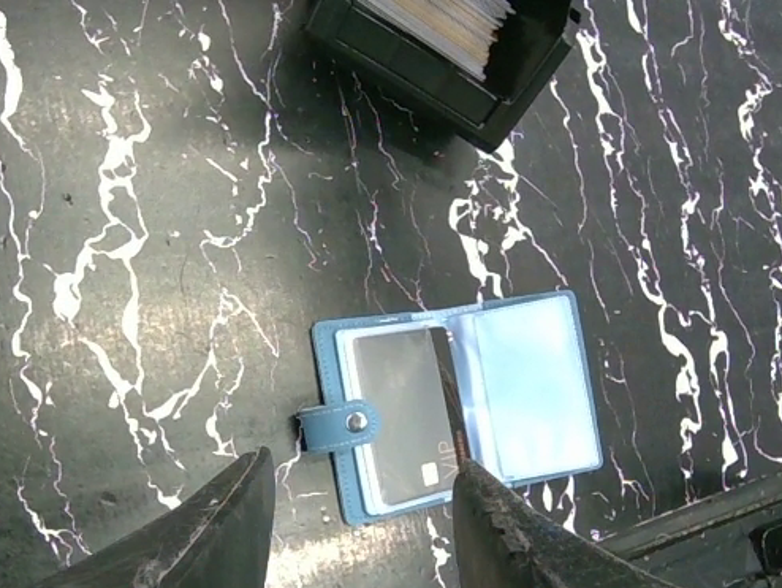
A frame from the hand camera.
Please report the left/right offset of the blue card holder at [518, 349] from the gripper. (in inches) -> right 3.3 inches
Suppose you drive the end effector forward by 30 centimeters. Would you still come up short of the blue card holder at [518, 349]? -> no
